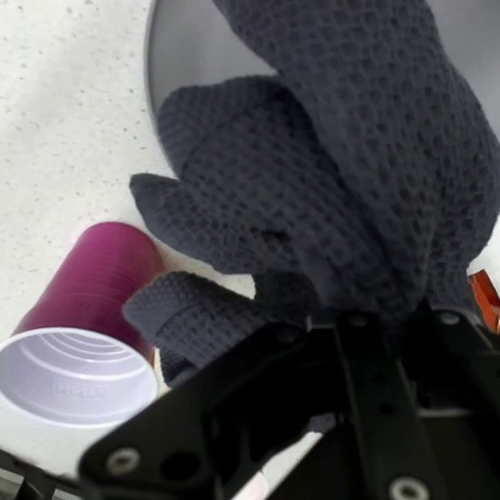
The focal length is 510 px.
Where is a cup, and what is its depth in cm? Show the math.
Pixel: (72, 365)
Endpoints: (41, 419), (160, 258)
Span in pixels = √((160 - 41)² + (419 - 258)²) = 200 px
Real span ≈ 12.9 cm
Depth = focal length × real span / span in pixels = 510 × 12.9 / 200 = 32.9 cm
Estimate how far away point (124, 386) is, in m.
0.331
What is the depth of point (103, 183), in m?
0.343
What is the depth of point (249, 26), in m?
0.130
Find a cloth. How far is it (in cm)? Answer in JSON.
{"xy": [331, 196], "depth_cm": 13.1}
